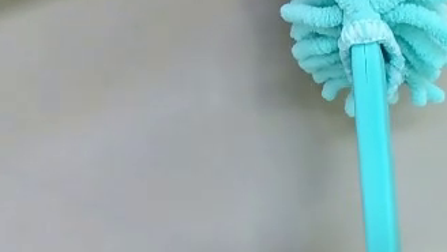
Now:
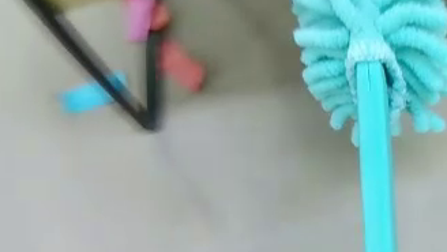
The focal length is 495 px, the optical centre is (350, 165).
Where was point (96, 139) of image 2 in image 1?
out of view
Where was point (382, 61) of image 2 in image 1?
moved
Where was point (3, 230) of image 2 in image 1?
out of view
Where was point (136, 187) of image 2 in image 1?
out of view
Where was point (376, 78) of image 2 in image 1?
moved
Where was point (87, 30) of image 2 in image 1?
out of view
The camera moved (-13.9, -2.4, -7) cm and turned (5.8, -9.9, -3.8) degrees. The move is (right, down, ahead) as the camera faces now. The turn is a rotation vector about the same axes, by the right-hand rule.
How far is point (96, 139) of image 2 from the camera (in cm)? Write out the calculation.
Same point in image 1: out of view, so can't triangulate
Estimated depth ≈ 31.8 cm
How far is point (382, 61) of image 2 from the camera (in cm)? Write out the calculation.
Same point in image 1: it moved, so can't triangulate
Estimated depth ≈ 15.7 cm
